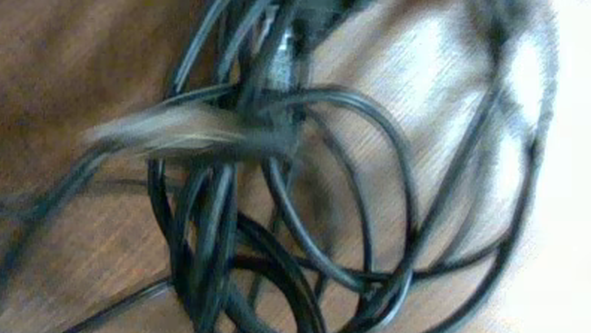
**How much further from the lens than pixel (455, 103) is pixel (590, 175)?**
0.040 m.

**How much further from the lens than pixel (182, 242) is pixel (584, 175)?**
0.087 m.

**How much further from the lens than pixel (84, 75) is pixel (402, 226)?**
0.046 m.

**How far is pixel (288, 139) from where the picture was taken?**
0.152 m.

**Estimate the distance that separates pixel (584, 175) and pixel (455, 103).**
0.091 m.

**Work out how far pixel (402, 226) is from pixel (590, 175).**
0.112 m.

